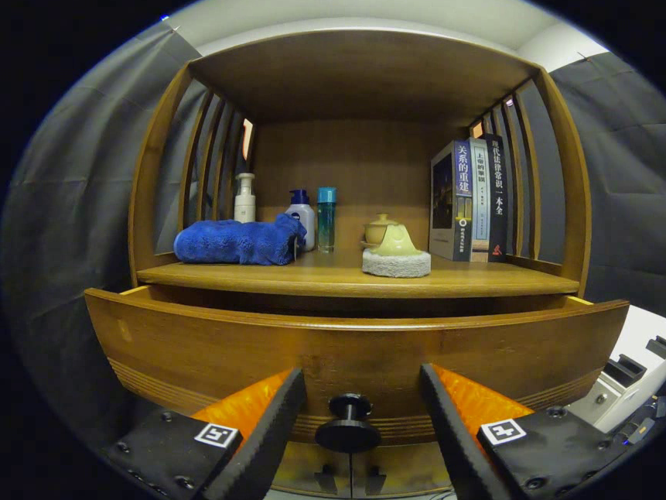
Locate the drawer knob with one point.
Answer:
[348, 425]

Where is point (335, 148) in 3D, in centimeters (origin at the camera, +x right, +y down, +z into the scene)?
(-0.1, -30.0, 59.2)

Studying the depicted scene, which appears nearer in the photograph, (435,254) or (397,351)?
(397,351)

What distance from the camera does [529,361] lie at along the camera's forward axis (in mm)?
127

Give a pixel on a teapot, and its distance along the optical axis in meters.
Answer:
(375, 227), 0.522 meters

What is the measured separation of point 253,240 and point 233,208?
0.25m

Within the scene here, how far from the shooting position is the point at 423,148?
0.56 meters

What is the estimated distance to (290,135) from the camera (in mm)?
602

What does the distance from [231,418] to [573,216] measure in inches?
14.84

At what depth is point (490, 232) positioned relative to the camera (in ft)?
1.26

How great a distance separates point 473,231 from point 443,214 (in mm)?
87

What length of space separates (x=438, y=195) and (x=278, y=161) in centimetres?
41.5

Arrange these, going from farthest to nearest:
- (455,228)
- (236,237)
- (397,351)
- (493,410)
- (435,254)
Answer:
(435,254) > (455,228) > (236,237) > (397,351) > (493,410)

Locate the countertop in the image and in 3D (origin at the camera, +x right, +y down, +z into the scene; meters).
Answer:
[481,280], at (0.156, 0.036, 0.228)

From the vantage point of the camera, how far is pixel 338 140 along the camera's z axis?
590mm

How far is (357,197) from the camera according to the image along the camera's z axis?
0.60 metres

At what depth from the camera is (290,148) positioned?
606 millimetres

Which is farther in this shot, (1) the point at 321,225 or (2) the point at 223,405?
(1) the point at 321,225

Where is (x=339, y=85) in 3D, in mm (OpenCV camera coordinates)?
(-1, -394, 407)

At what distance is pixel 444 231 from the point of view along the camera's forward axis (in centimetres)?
45.4

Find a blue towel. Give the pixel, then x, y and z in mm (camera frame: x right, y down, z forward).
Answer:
(239, 241), at (-131, -14, 330)
